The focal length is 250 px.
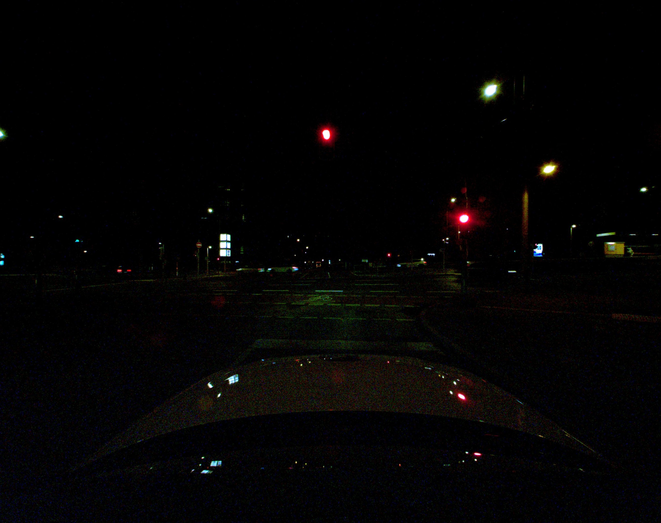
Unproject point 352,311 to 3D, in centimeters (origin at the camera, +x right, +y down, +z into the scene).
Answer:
(55, 161, 792)

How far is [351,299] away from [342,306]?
1.56 meters

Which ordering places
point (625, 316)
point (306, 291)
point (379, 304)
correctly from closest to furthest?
point (625, 316)
point (379, 304)
point (306, 291)

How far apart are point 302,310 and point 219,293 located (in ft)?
21.9

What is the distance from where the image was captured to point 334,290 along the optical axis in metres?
13.8

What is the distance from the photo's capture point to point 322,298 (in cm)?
1045

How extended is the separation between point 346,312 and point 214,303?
17.4 ft

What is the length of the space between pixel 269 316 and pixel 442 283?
44.4 feet

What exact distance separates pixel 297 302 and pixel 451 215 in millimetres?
47302

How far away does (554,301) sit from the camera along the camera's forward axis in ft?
27.1

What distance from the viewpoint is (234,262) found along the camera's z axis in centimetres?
5497

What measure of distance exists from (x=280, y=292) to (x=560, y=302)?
11.2m

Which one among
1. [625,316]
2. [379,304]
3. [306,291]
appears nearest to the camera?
[625,316]

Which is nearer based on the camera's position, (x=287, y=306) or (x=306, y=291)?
(x=287, y=306)

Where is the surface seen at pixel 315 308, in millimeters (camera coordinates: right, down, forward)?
(-677, 1620, 8336)

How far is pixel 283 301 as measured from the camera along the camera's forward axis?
9.78 meters

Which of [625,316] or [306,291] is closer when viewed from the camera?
[625,316]

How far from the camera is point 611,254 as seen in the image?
31802 millimetres

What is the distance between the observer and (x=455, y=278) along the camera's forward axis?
18986mm

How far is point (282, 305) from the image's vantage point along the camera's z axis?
8.94 metres

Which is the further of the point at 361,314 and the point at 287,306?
the point at 287,306

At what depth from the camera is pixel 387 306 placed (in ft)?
28.9

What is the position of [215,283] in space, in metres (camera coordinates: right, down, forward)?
(-10.03, 1.93, 20.77)
